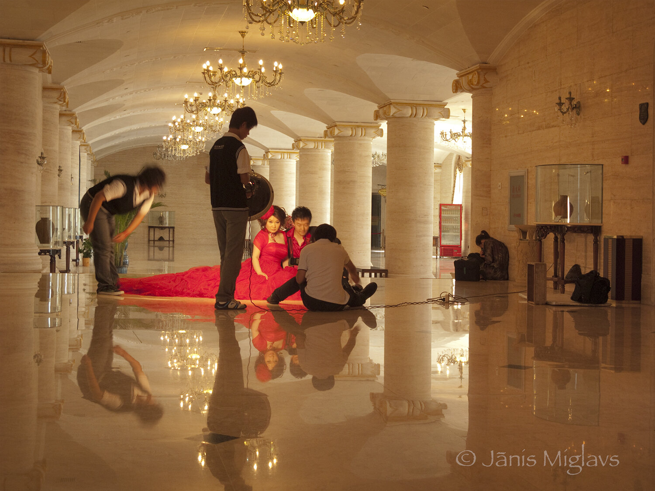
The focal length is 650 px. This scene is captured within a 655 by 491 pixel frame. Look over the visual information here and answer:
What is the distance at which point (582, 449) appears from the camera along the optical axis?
7.89 ft

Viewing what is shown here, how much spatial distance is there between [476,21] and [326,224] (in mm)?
6487

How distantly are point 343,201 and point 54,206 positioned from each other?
8.84m

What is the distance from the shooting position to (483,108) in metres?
12.3

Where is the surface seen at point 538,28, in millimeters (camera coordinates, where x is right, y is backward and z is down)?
(3450, -10648, -3561)

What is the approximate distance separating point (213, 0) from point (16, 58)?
11.7 ft

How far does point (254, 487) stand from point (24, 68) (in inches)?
434

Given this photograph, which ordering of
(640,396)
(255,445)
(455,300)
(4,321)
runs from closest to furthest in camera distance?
(255,445) < (640,396) < (4,321) < (455,300)

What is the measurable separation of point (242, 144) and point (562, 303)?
3.90 metres

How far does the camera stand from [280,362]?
3818 mm

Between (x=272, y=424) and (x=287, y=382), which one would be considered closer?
(x=272, y=424)

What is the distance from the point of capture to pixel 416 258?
15750 millimetres

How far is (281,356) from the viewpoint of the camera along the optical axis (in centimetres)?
401

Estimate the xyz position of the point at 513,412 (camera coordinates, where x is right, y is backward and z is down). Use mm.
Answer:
(821, -2875, 737)

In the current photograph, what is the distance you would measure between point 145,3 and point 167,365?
9471 mm

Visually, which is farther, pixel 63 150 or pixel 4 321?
pixel 63 150

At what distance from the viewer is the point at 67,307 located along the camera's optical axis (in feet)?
20.3

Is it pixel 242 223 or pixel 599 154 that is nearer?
pixel 242 223

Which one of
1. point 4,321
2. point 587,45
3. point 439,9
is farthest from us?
point 439,9

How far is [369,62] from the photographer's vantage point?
14.3 metres

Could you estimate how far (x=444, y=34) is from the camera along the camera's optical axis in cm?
1184

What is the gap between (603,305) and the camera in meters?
7.22

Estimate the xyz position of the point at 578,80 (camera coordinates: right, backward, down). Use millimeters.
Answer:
(3708, -9594, -2435)
